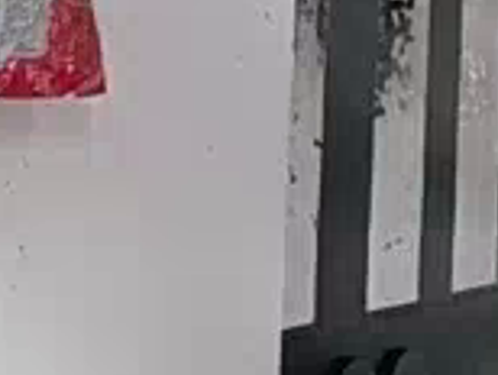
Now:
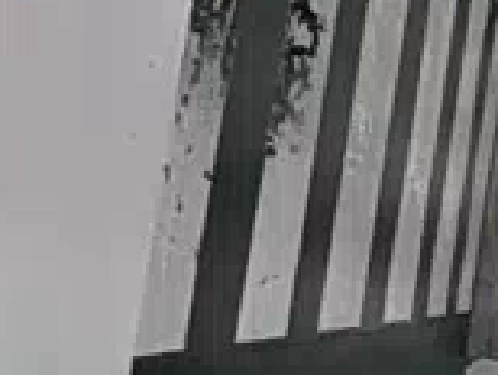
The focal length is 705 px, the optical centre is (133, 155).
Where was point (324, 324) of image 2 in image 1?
[458, 285]
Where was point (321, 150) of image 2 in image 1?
[433, 103]
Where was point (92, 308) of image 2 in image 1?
[237, 264]
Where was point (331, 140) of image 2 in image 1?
[442, 91]
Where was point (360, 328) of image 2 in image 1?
[497, 285]
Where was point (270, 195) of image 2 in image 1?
[384, 157]
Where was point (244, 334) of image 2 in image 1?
[374, 301]
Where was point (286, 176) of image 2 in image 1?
[398, 134]
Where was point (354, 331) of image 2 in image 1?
[491, 289]
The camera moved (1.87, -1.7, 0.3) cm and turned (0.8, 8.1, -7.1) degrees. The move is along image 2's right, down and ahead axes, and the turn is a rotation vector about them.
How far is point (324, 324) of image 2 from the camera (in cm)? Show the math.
Match in image 1: (458, 285)
Lens distortion: small
Corrected for the turn = (458, 285) rotated by (-0.8, -8.1, 7.1) degrees = (327, 320)
Shift in y = 320 - 324 = -4 px, too small to triangulate
Depth ~ 292.1 cm
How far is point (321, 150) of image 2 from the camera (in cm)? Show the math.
Match in image 1: (433, 103)
Lens distortion: small
Corrected for the turn = (433, 103) rotated by (-0.8, -8.1, 7.1) degrees = (325, 145)
Shift in y = 145 - 150 = -5 px, too small to triangulate
Depth ~ 269.8 cm
